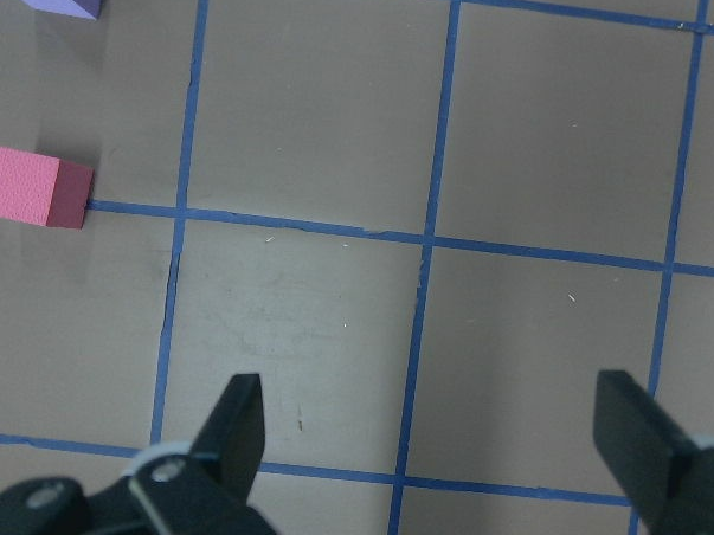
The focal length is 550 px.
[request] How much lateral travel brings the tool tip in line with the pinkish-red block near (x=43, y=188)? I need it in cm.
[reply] 31.0 centimeters to the left
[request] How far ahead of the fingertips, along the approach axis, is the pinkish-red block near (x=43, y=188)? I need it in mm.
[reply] About 312 millimeters
